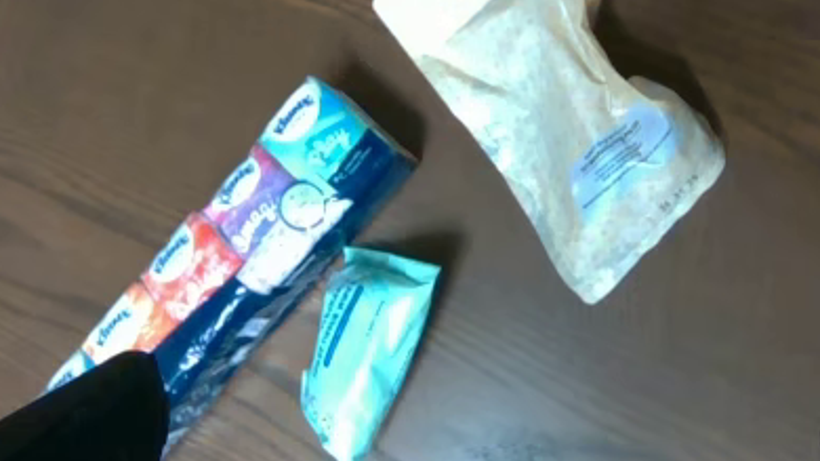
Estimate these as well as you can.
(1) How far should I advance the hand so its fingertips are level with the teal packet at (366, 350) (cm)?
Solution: 21.4 centimeters
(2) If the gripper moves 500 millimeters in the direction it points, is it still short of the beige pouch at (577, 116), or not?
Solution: no
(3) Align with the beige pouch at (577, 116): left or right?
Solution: right
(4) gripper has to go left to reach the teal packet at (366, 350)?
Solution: yes
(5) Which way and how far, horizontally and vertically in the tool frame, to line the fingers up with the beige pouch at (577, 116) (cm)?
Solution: right: 7.2 centimeters, down: 7.4 centimeters
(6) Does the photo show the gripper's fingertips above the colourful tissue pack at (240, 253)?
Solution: no
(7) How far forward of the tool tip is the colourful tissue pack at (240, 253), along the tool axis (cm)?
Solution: 25.0 centimeters
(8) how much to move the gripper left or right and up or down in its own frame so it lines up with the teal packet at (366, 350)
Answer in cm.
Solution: left: 4.2 centimeters, down: 18.8 centimeters
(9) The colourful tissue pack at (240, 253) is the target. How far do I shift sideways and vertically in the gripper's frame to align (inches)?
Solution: left: 4.5 inches, down: 5.9 inches
